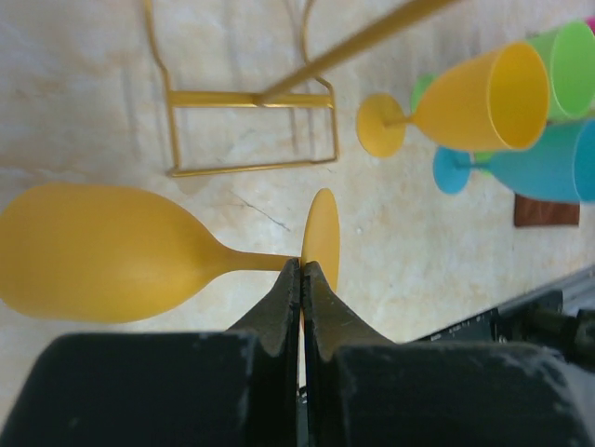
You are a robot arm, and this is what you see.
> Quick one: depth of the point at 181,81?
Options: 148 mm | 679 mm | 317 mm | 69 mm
317 mm
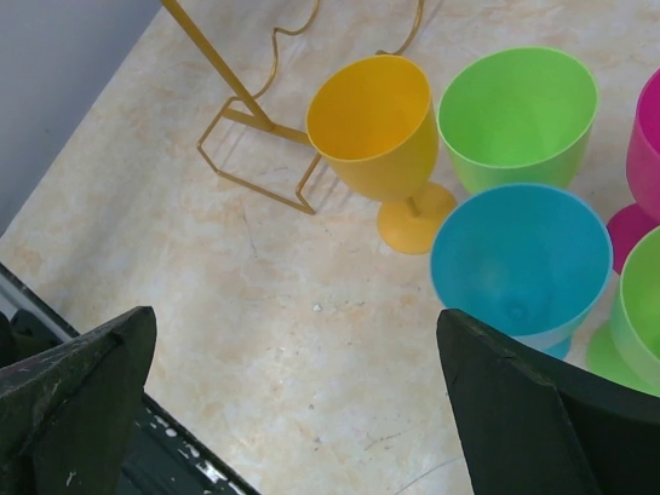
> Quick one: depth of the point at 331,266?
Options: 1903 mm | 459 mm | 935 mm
459 mm
